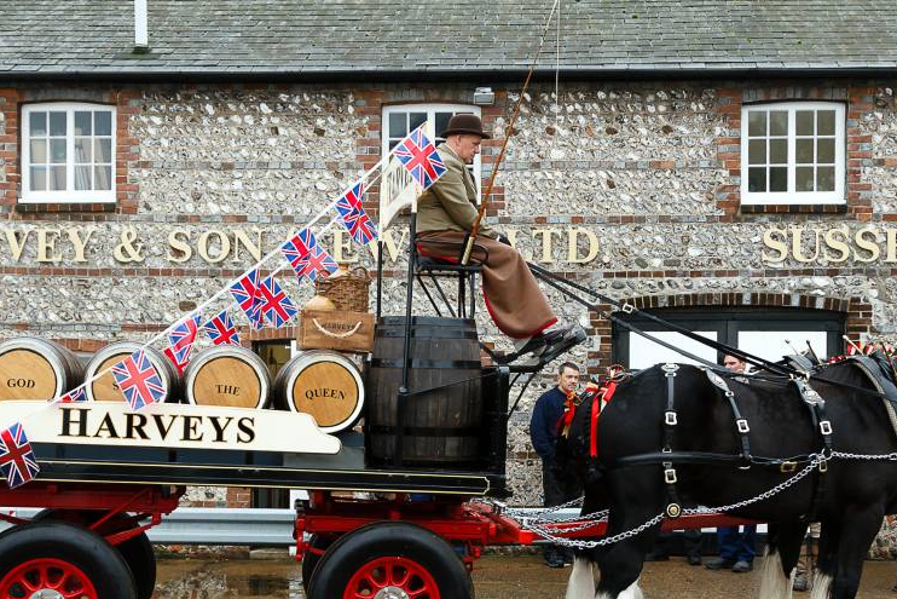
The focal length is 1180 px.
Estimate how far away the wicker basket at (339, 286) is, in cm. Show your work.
Edges: (315, 289), (369, 289)
Actual size ≈ 30.7 cm
Size in pixels = 369 - 315 = 54 px
Distance = focal length × actual size / size in pixels = 1180 × 30.7 / 54 = 670.9 cm
